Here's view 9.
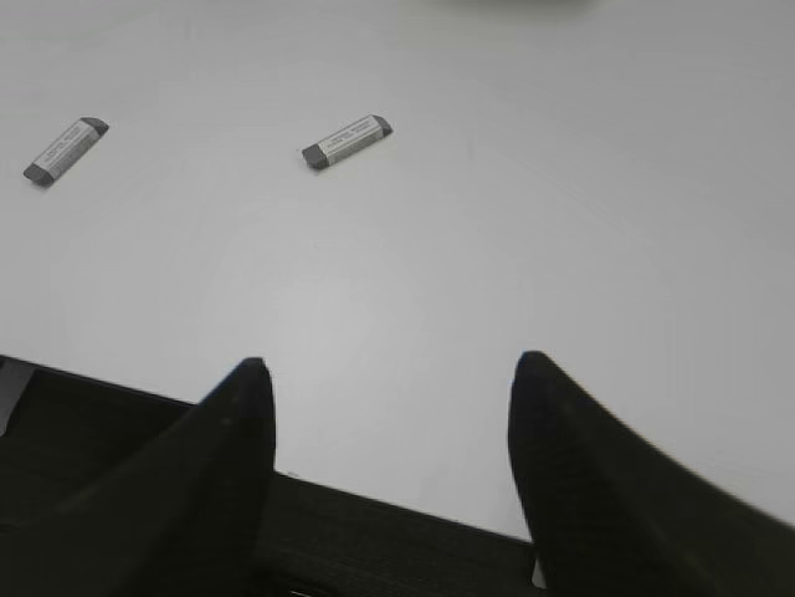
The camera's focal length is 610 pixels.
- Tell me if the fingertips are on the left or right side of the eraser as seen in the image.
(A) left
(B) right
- B
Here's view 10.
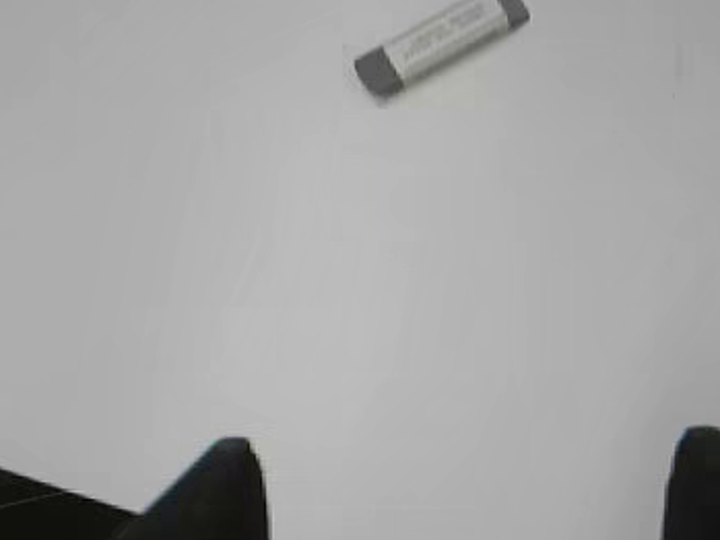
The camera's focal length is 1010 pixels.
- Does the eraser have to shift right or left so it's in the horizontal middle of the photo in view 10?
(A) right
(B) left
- B
